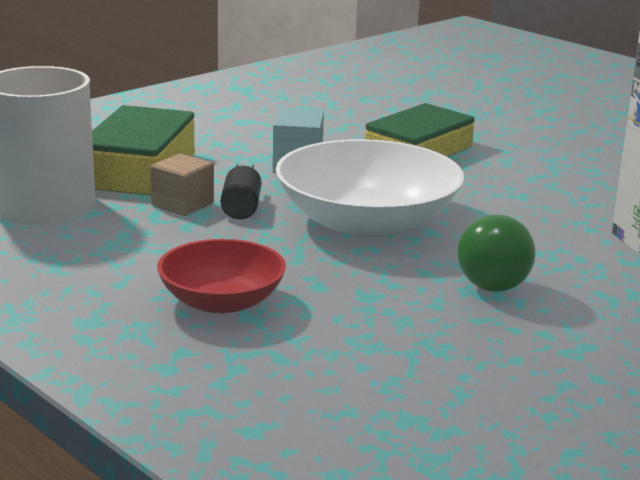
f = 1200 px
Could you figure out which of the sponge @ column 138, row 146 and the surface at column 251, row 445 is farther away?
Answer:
The sponge @ column 138, row 146
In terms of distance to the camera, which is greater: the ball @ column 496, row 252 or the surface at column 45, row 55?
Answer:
The surface at column 45, row 55
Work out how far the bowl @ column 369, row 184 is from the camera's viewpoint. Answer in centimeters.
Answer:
97.7cm
